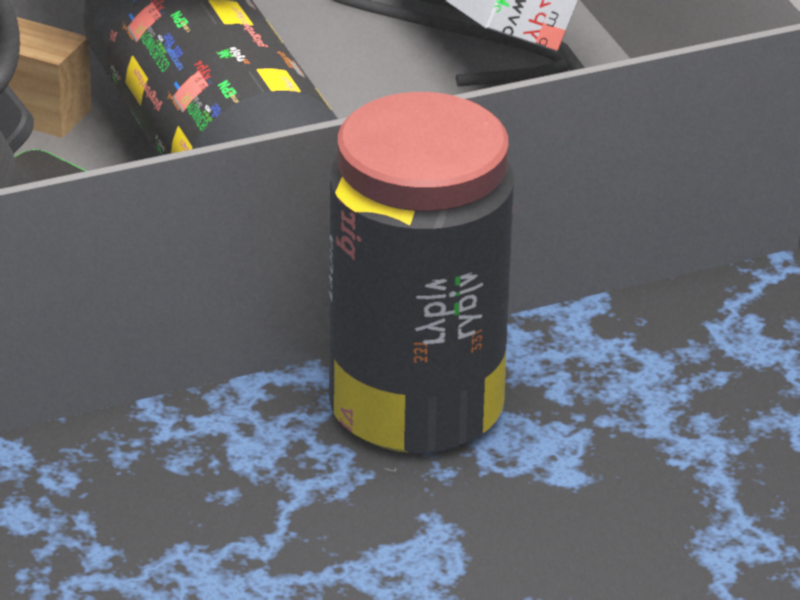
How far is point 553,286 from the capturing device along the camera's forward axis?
1.488m

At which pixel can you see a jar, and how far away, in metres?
(419, 271), 1.344 metres

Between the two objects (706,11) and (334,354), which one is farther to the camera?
(706,11)

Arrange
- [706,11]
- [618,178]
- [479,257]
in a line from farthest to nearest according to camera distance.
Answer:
[706,11]
[618,178]
[479,257]

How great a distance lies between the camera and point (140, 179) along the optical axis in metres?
1.367

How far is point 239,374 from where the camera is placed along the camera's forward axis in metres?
1.446

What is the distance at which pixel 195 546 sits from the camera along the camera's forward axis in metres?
1.355

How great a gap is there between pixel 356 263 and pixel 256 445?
0.103m

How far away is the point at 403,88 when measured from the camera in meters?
1.632

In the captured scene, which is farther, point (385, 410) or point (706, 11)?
point (706, 11)

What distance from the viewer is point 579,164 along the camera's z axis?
1454mm

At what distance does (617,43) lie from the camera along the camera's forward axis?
1.669 metres

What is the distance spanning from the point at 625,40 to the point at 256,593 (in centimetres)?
44.4

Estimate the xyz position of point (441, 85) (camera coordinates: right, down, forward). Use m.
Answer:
(0.020, -0.105, 1.635)

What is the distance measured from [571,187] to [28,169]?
0.874 ft

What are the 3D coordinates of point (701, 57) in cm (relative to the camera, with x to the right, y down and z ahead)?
(13.1, -10.5, 144.7)

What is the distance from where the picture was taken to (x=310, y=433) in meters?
1.416

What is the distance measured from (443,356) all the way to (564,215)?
12.6 cm
